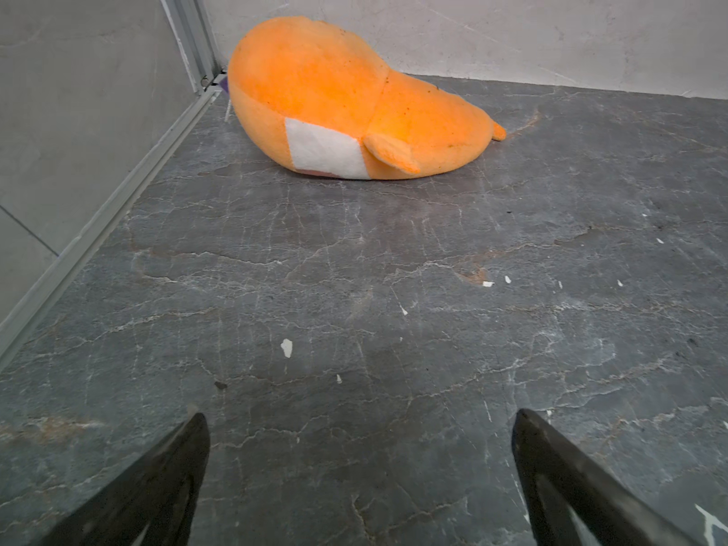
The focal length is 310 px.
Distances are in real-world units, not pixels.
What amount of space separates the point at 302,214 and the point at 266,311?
7.7 cm

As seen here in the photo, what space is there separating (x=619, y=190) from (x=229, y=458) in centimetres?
32.5

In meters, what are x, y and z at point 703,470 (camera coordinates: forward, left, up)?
(0.146, -0.157, -0.085)

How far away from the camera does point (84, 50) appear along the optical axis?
10.34 inches

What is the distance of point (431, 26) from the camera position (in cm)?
34.8

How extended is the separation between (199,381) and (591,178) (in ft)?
1.058

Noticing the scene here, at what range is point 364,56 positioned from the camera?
199 millimetres

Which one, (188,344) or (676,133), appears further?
(676,133)

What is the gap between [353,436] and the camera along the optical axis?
151 mm

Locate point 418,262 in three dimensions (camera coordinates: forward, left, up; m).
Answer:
(0.207, -0.037, 0.007)

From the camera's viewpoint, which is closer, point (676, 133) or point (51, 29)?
point (51, 29)

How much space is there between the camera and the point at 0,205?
219mm

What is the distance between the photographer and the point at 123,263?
205 mm

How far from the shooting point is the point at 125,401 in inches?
6.22

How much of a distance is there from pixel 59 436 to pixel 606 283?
31.7cm

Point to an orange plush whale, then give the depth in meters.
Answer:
[351, 94], 0.192 meters

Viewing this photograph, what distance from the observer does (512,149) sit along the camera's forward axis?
27.9 cm

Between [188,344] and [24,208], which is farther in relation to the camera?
[24,208]
